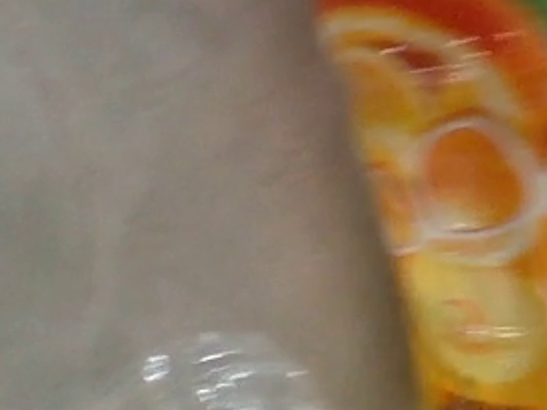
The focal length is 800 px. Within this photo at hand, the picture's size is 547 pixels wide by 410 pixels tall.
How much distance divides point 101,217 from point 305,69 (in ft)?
0.171

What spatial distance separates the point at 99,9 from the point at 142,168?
0.101 feet

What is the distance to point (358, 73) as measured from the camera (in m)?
0.135

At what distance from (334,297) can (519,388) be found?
0.050 meters

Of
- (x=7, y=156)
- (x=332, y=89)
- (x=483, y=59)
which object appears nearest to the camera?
(x=483, y=59)

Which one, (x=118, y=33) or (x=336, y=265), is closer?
(x=118, y=33)

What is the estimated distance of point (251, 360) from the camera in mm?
172

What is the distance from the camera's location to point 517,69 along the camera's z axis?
12.1 cm

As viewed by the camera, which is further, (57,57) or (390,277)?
(390,277)

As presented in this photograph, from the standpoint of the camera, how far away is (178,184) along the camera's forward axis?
0.159m

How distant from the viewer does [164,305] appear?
0.161 metres

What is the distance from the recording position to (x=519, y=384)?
0.464 ft

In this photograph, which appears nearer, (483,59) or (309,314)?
(483,59)

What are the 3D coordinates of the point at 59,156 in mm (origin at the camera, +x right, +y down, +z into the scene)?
(-40, -9, 147)

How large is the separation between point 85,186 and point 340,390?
77 mm

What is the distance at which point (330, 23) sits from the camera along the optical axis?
13.6 centimetres

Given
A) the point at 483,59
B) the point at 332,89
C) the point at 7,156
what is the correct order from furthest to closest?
the point at 332,89 > the point at 7,156 > the point at 483,59

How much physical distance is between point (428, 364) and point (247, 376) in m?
0.040

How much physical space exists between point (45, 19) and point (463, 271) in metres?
0.086

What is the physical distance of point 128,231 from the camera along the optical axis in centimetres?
15.6

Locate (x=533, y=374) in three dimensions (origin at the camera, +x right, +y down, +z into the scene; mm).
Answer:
(45, 30, 139)

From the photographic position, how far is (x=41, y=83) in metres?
0.144

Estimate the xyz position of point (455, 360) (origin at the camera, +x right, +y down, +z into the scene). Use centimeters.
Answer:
(3.3, 2.9, 14.8)
